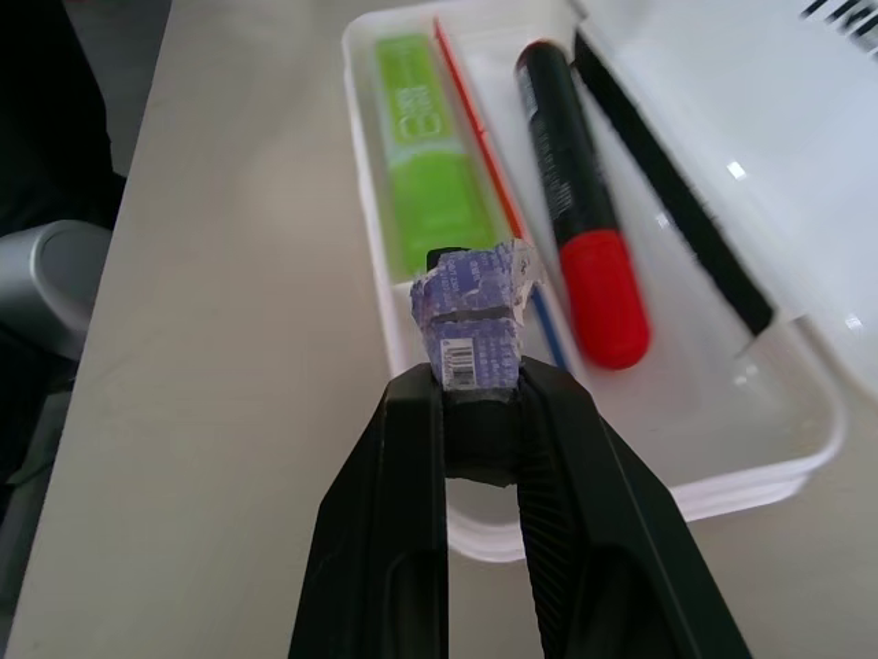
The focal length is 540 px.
In reality, the red marker located at <608, 309> is 17 millimeters wide.
